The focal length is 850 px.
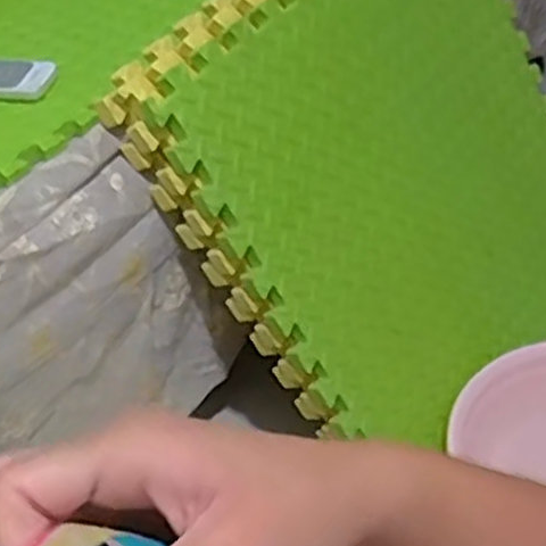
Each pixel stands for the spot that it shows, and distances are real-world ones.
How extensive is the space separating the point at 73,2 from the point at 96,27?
0.244 feet

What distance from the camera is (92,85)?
0.892 m

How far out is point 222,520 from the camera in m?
0.239

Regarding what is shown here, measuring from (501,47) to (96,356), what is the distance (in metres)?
0.675

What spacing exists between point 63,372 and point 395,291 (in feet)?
1.296

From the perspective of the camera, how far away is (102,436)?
0.248 m

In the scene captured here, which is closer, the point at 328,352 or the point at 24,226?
the point at 24,226

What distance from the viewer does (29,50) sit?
98.1 centimetres

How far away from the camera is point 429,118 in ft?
3.449

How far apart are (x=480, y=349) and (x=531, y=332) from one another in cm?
12.5

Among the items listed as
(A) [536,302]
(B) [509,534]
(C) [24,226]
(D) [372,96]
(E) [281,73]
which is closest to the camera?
(B) [509,534]

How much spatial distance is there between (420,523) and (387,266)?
718mm

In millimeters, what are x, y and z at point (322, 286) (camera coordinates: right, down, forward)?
(52, 15, 906)

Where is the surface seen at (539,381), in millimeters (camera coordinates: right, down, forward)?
(339, 140, 1090)

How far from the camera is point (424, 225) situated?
1.042 meters

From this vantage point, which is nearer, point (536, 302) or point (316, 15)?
point (316, 15)

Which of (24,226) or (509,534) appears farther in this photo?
(24,226)

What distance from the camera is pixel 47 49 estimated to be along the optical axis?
38.28 inches

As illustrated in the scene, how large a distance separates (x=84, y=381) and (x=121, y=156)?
226mm

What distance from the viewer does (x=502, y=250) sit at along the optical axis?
114.4 cm

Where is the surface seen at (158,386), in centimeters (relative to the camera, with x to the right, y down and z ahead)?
(-13.0, 13.0, 96.1)

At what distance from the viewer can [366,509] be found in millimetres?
263

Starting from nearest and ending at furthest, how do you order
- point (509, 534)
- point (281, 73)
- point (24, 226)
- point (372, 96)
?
point (509, 534)
point (24, 226)
point (281, 73)
point (372, 96)
